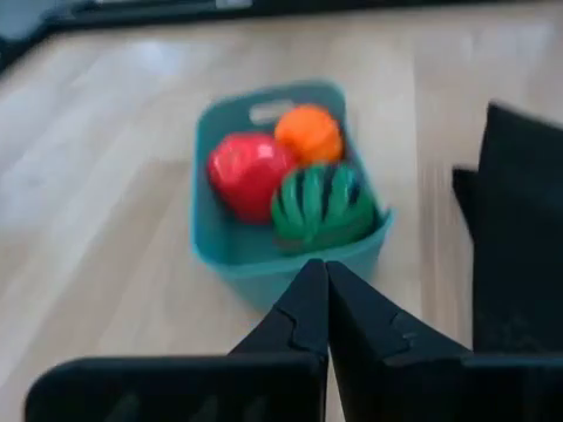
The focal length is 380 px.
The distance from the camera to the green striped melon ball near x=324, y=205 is 0.21 metres.
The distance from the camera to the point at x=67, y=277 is 0.28 metres.
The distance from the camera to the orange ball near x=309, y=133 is 0.26 metres.
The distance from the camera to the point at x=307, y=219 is 0.20 metres.
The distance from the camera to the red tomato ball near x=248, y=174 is 0.24 metres.
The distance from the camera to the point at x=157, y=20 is 0.57 metres.
